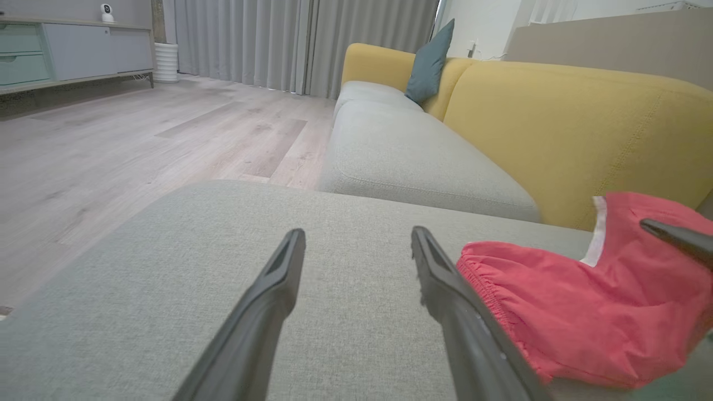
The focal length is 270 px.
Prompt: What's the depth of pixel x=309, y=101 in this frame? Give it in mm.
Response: ~3120 millimeters.

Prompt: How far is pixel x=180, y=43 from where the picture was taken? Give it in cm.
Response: ~315 centimeters.

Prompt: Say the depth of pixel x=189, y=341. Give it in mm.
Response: ~202 millimeters.

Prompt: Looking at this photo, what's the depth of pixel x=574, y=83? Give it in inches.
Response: ~28 inches.

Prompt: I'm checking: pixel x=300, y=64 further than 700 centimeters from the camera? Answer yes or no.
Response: No.

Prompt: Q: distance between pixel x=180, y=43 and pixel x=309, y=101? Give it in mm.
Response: ~1737 millimeters.

